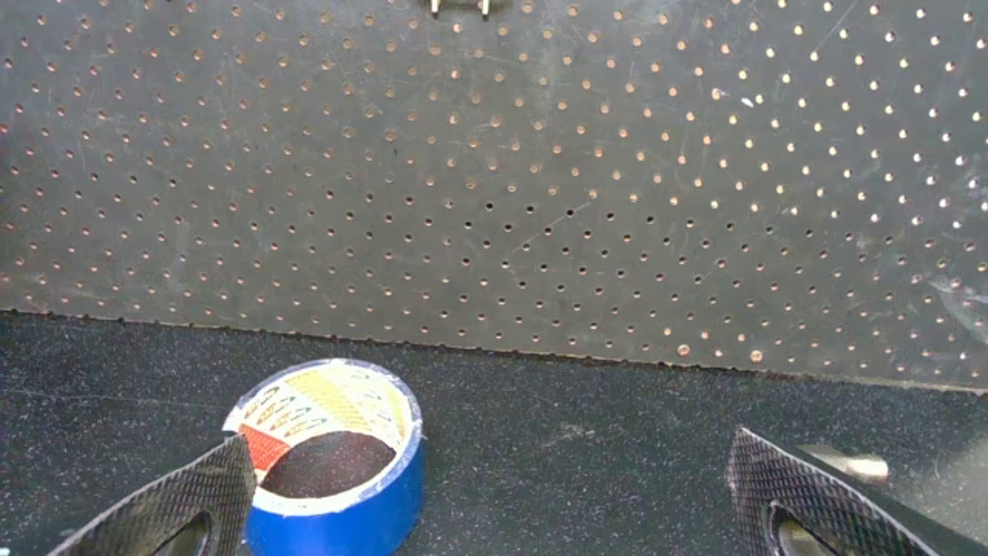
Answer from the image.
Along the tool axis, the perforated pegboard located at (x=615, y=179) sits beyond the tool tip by 232 millimeters.
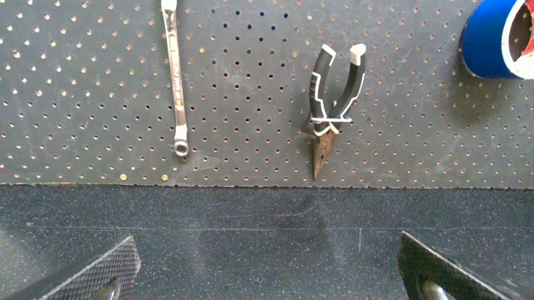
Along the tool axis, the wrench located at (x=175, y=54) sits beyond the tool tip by 224 millimeters.
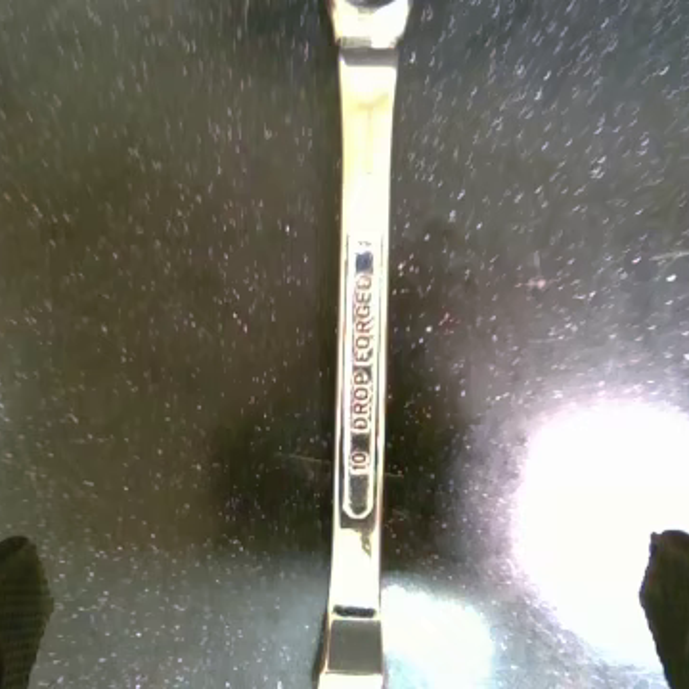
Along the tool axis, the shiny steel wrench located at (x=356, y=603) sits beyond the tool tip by 36 millimeters.
